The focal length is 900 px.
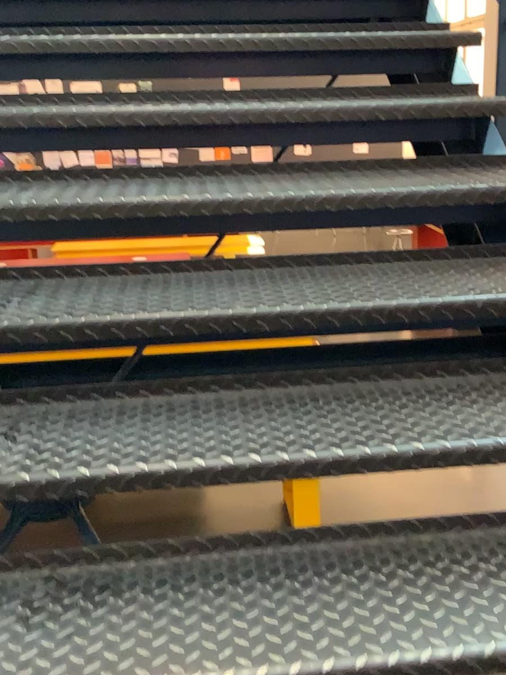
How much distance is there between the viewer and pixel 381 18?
8.97 feet

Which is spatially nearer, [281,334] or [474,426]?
[474,426]

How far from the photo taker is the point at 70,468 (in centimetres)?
145

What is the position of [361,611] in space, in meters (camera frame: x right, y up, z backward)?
(0.15, -0.39, -1.28)

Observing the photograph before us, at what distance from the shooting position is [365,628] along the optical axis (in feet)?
4.07

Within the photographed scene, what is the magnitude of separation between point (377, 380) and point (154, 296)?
1.50 ft

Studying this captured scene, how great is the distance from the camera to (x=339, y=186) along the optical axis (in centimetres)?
204

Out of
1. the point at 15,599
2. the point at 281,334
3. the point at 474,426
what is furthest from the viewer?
the point at 281,334

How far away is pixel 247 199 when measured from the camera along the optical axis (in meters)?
2.04

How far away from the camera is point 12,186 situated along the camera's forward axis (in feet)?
6.57

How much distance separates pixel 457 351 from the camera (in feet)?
6.00

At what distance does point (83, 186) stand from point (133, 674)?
1.17 metres

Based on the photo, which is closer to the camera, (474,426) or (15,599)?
(15,599)

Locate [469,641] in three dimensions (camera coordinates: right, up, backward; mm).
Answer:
(294, -412, -1200)

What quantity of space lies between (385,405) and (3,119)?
123cm

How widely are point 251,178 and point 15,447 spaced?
34.8 inches

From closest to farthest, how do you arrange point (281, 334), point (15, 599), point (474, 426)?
point (15, 599) → point (474, 426) → point (281, 334)

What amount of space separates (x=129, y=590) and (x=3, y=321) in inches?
23.0

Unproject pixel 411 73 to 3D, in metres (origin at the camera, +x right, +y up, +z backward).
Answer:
(0.45, 0.76, -2.54)

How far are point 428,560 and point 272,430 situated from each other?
1.09 ft

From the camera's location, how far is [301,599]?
132cm

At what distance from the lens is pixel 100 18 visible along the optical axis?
264 centimetres
